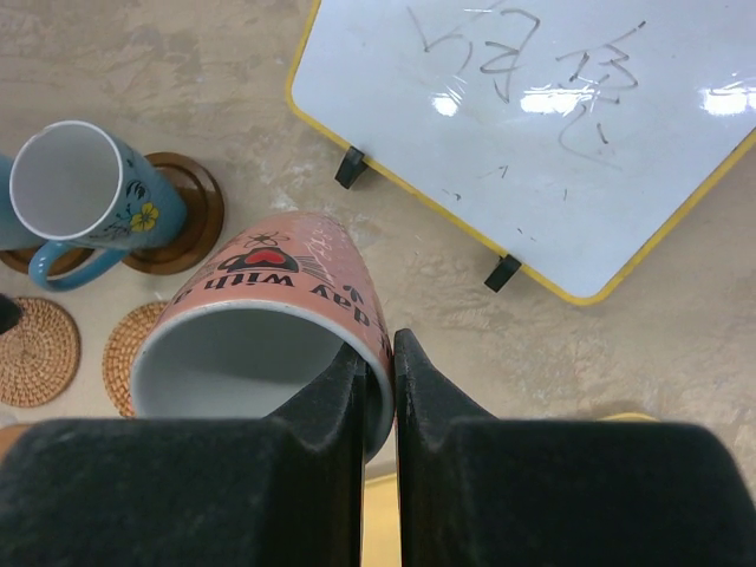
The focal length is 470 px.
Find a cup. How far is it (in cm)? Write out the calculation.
Position in the image: (85, 191)
Edges: (51, 125), (117, 261)
Span in the image = sqrt((117 - 51)^2 + (261 - 125)^2) = 151 px
Actual span: about 10.8 cm
Depth = focal length * actual span / span in the image = 470 * 10.8 / 151 = 33.6 cm
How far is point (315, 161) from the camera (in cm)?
40.5
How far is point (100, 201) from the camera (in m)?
0.373
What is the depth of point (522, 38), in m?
0.296
